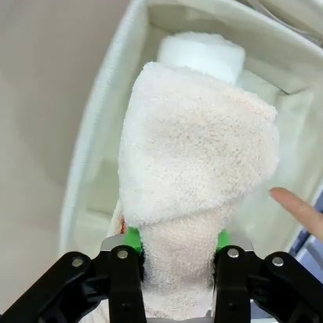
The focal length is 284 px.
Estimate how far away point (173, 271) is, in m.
0.120
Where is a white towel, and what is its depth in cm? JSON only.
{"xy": [201, 56], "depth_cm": 22.4}
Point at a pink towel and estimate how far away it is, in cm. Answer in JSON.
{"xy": [198, 152], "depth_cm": 11.4}
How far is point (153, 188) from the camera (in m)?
0.115
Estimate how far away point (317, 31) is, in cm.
21.8
